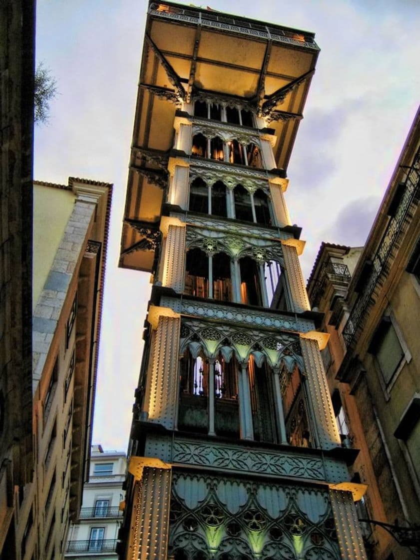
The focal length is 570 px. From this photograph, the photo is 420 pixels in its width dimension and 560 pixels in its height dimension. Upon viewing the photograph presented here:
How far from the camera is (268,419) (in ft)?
50.1

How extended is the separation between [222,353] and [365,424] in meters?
6.86

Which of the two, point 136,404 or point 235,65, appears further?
point 235,65

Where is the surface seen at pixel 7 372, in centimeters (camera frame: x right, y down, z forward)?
(-370, 168, 1043)

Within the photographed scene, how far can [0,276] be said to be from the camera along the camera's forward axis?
975 centimetres

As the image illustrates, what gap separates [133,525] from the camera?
11398 mm

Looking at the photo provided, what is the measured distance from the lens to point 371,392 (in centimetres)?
1853

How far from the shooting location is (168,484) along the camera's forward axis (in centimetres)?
1138

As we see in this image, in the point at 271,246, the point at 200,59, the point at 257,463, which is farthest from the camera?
the point at 200,59

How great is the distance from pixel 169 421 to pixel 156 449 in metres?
0.82

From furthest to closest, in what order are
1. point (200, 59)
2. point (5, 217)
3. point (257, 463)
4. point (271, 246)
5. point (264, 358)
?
point (200, 59)
point (271, 246)
point (264, 358)
point (257, 463)
point (5, 217)

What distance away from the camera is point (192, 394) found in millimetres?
15750

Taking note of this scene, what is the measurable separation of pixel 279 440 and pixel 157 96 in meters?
21.3

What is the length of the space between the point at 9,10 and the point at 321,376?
35.3 feet

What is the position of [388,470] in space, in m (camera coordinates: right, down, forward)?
(5.15, 5.49, 16.52)

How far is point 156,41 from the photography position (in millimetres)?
28969

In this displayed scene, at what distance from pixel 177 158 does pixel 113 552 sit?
34224mm

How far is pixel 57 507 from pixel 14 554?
10215 millimetres

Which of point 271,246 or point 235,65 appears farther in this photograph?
point 235,65

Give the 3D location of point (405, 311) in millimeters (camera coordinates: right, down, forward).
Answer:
(5617, 898, 16453)

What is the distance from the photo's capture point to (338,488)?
12180 millimetres

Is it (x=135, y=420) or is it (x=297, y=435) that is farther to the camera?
(x=297, y=435)

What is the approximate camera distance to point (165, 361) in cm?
1401
